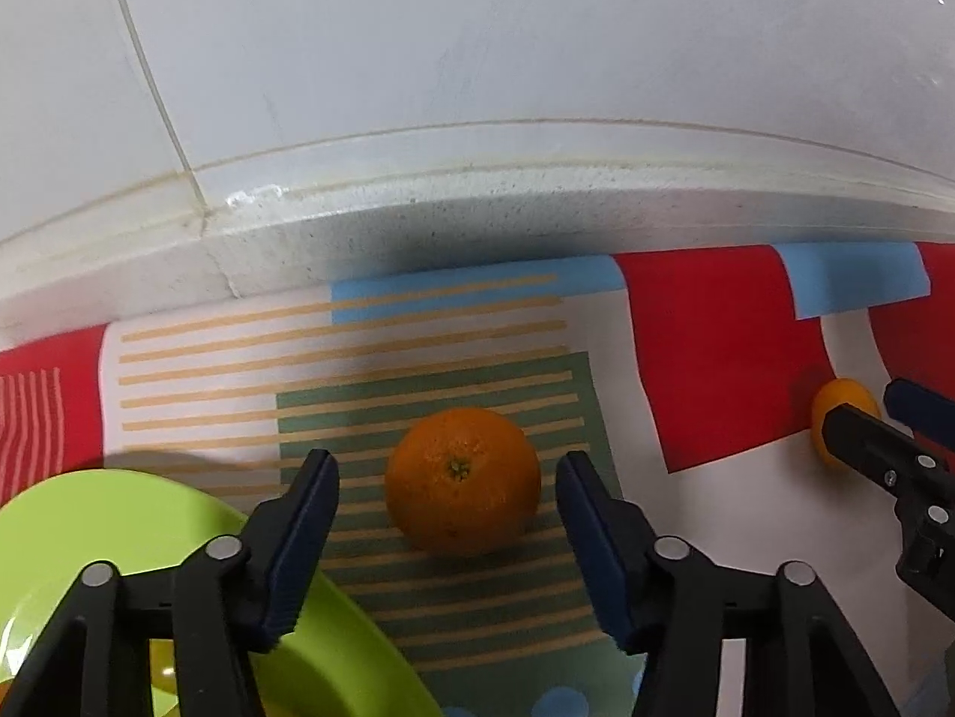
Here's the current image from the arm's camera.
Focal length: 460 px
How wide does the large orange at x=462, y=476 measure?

about 40 millimeters

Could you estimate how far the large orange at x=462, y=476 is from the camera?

about 107 millimeters

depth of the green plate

about 93 millimeters

